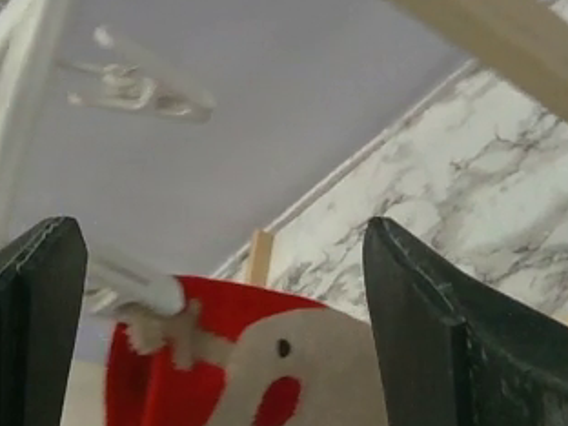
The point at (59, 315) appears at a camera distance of 12.8 cm.
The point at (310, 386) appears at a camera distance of 27.0 cm.
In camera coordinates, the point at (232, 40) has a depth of 65.8 cm.
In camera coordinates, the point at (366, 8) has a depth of 65.2 cm.
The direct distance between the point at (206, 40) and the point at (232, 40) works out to 2.4 cm.
